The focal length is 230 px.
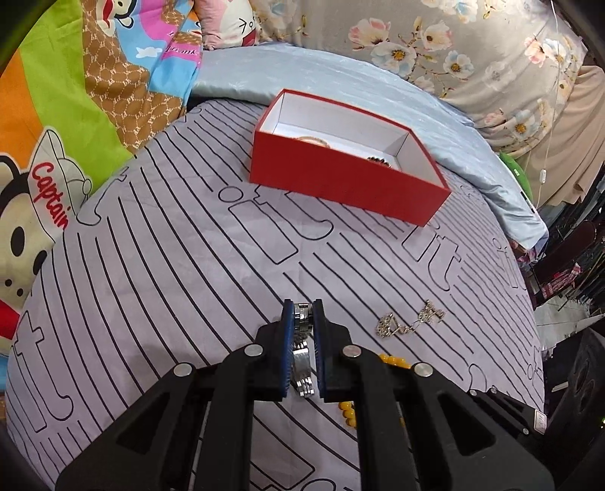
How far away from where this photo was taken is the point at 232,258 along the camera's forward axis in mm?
188

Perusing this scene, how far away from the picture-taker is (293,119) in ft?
1.143

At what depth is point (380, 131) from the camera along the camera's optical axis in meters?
0.350

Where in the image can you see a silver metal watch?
(303, 351)

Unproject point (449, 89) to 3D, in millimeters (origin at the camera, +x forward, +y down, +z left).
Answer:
(834, -823, -773)

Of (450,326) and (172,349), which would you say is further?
(450,326)

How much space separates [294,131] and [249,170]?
0.457ft

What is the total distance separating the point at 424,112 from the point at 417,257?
70.5 cm

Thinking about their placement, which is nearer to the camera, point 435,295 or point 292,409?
point 292,409

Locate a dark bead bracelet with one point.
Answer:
[380,161]

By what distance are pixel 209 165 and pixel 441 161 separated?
1.515 feet

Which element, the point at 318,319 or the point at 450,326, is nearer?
the point at 318,319

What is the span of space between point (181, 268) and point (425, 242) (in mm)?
267

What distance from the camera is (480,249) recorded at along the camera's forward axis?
29.0 cm

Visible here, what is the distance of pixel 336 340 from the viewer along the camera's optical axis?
0.087 meters

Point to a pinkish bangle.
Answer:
(314, 141)

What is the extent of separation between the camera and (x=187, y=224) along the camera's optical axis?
0.634ft

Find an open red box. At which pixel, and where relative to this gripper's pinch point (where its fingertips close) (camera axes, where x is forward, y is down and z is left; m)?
[340, 178], offset (0.101, -0.104, -0.040)

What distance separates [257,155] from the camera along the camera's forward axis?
218 millimetres

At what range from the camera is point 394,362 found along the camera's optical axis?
0.164m

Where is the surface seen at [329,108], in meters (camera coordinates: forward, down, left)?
(0.330, -0.221, -0.043)
